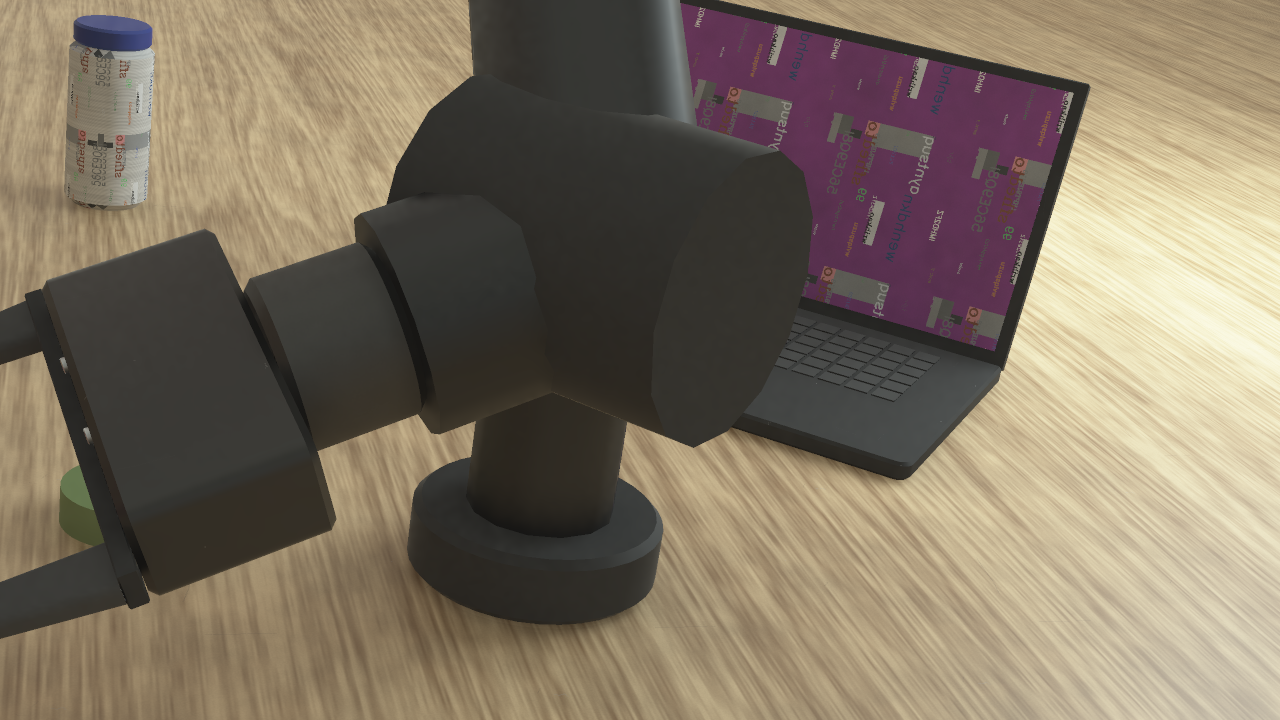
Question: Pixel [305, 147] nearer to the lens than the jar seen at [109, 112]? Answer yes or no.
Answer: No

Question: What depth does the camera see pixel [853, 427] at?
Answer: 1.1m

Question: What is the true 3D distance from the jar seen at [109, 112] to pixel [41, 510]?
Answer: 0.5m

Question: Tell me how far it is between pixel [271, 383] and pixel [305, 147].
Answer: 1.1m

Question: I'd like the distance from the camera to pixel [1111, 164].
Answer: 2.0m

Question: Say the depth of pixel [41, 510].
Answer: 0.9m

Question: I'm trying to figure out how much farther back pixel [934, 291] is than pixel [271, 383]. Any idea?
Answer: 0.8m

